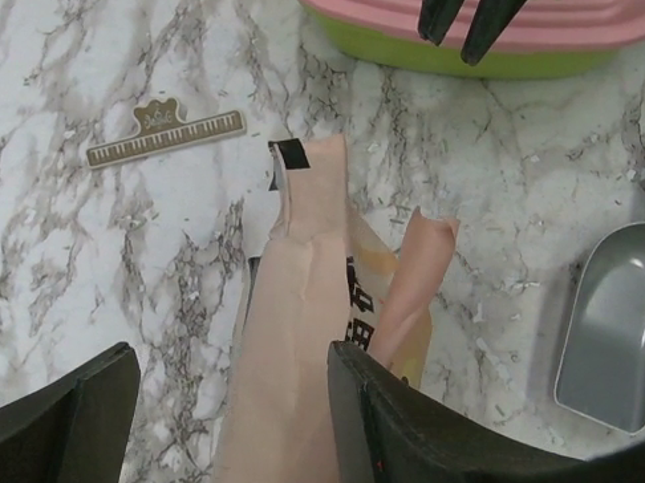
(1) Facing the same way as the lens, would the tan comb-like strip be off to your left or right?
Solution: left
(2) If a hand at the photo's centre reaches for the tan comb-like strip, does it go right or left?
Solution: left
